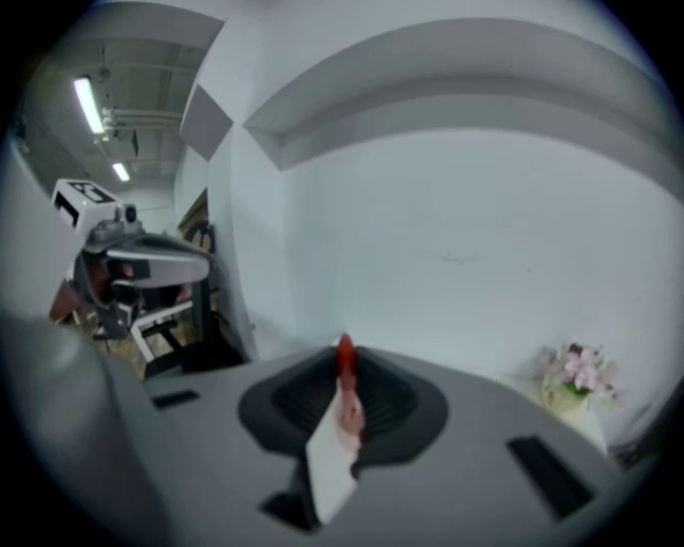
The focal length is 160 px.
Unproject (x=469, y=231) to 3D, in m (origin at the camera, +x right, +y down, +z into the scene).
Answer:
(0.257, -0.079, 0.277)

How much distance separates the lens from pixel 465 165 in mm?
244

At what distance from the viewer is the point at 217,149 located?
46.2 cm

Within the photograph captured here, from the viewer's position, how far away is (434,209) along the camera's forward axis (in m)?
0.307

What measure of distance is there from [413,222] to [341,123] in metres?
0.348

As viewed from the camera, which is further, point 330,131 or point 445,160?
point 330,131

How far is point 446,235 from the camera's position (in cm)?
30.7

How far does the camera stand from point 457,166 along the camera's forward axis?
0.253 metres

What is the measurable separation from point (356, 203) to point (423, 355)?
0.458 metres

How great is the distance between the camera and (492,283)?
0.885 ft

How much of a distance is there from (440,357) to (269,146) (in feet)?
2.896

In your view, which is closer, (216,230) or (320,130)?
(320,130)

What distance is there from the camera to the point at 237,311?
0.593 m

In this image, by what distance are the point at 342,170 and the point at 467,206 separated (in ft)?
1.058

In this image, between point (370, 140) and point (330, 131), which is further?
point (330, 131)

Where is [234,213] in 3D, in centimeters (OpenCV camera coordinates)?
(-34.8, -18.1, 43.8)

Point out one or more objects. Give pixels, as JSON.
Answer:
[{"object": "red pen", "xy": [344, 368]}]

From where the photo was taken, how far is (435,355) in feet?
1.235
